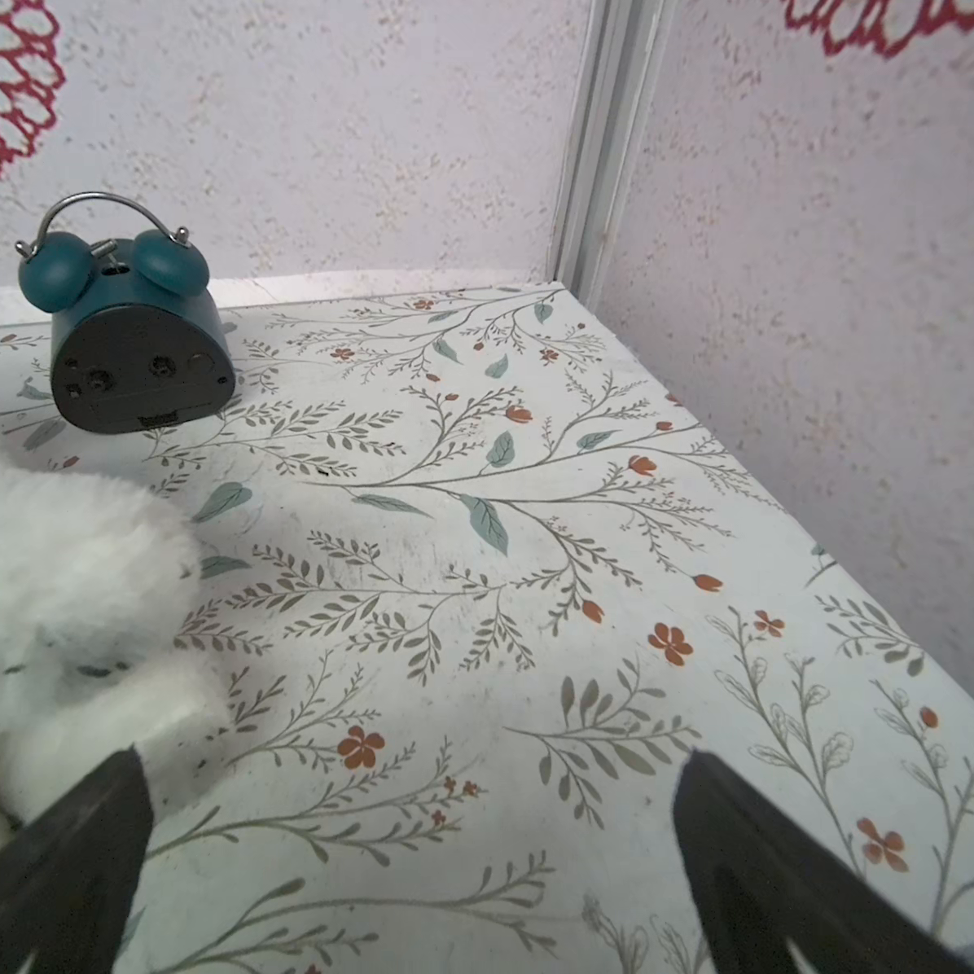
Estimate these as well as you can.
<question>Sideways and up-down adjustment to point the claw at the teal alarm clock at pixel <141, 371>?</question>
<answer>I'd say 0.141 m to the left and 0.008 m up.</answer>
<question>How far forward of the tool tip is the teal alarm clock at pixel <141, 371>, along the tool axis?</question>
<answer>0.206 m more.</answer>
